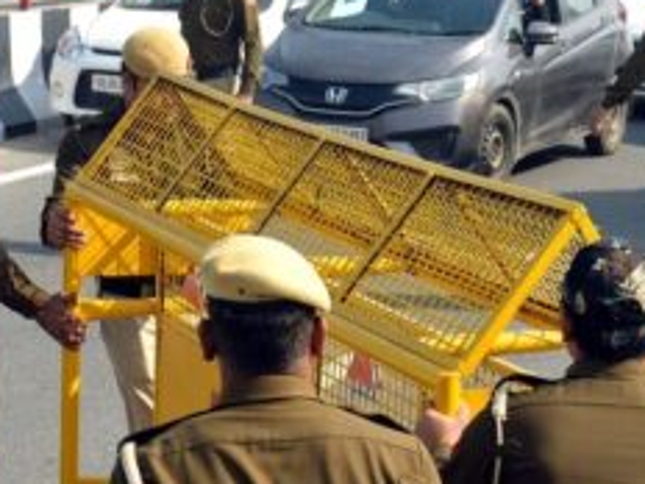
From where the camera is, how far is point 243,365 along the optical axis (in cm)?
357

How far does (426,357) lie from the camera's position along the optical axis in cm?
483

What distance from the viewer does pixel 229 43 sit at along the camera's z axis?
12667 millimetres

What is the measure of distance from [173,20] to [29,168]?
183 cm

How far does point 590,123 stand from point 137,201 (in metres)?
10.4

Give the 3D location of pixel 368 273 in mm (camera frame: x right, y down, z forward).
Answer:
(116, 81, 5370)

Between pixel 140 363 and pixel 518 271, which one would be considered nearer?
pixel 518 271

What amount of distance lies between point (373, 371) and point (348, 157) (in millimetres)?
618

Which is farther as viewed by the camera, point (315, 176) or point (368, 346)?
point (315, 176)

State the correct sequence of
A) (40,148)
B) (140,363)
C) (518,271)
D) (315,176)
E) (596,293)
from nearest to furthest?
(596,293) < (518,271) < (315,176) < (140,363) < (40,148)

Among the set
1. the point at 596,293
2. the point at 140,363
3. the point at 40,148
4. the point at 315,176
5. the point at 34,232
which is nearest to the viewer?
the point at 596,293

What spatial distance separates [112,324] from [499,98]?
8.03 m

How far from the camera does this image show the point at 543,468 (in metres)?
3.95

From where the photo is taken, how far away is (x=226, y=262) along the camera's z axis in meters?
3.59

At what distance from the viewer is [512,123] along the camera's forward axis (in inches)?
587

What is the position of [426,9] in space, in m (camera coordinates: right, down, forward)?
(0.75, -1.66, 15.21)

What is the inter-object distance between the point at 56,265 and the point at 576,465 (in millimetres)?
8278

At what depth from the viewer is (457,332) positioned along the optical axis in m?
4.95

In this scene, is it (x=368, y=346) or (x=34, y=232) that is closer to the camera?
(x=368, y=346)

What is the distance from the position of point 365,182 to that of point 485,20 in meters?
9.46

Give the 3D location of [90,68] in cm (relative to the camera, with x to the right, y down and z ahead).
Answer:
(-176, -131, 1620)

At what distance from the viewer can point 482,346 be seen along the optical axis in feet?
15.4

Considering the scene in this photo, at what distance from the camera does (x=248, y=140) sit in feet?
20.4
